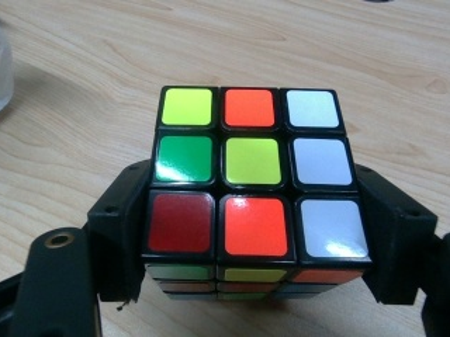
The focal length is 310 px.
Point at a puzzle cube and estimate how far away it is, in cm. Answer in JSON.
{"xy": [253, 169], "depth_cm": 7.2}
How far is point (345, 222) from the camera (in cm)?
6.8
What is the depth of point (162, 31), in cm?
23.5
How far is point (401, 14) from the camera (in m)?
0.238
